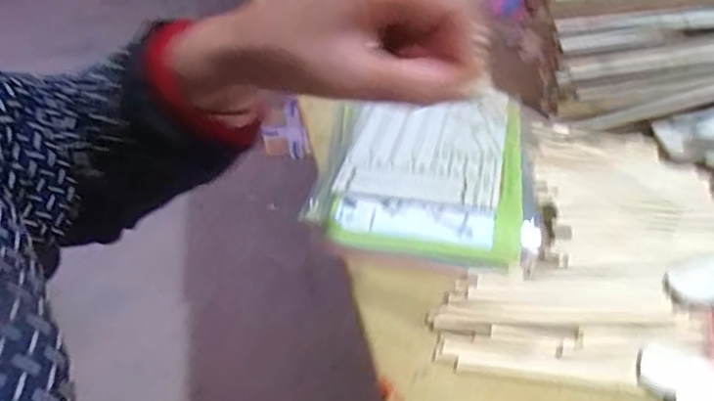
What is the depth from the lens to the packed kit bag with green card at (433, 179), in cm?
47.3
